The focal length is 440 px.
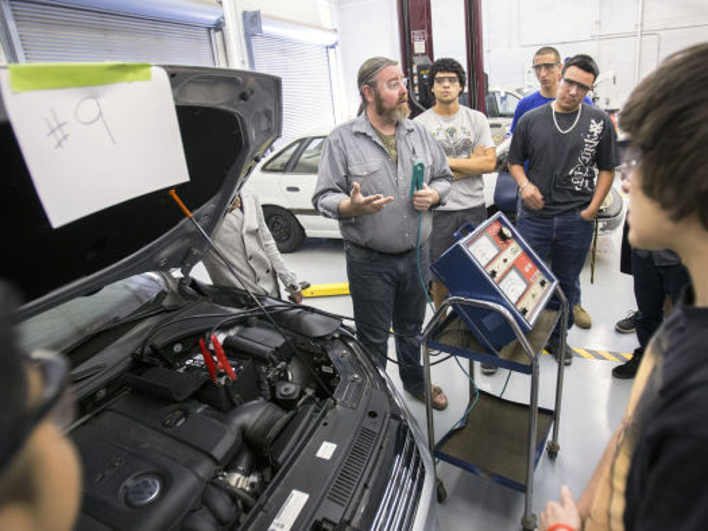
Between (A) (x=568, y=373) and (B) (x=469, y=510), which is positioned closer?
(B) (x=469, y=510)

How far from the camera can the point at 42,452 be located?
1.43 feet

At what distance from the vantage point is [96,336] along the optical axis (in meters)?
1.67

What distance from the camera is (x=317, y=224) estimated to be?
462cm

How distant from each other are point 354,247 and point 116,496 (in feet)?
4.69

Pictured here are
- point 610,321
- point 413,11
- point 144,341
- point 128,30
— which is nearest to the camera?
point 144,341

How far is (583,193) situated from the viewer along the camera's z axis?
2.56 meters

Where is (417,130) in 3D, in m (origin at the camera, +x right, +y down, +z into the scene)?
(0.32, -0.68, 2.19)

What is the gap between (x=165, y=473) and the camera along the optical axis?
108 cm

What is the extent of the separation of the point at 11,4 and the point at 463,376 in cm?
510

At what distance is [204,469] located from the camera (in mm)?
1113

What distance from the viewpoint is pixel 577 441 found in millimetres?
2131

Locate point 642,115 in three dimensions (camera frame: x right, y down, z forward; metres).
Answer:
(0.42, -0.22, 0.63)

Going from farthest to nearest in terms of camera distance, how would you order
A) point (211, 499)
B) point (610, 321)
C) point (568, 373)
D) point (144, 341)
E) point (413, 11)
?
point (413, 11) > point (610, 321) > point (568, 373) > point (144, 341) > point (211, 499)

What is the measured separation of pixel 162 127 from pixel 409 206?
123 cm

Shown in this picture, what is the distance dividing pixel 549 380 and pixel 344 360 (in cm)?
156

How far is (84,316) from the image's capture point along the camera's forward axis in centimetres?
174

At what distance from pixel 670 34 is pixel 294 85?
7720 mm

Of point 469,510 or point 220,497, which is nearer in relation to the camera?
point 220,497

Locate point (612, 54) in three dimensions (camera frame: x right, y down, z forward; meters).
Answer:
(5.53, -4.50, 9.28)

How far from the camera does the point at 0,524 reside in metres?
0.40

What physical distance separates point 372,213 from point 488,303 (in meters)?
0.75
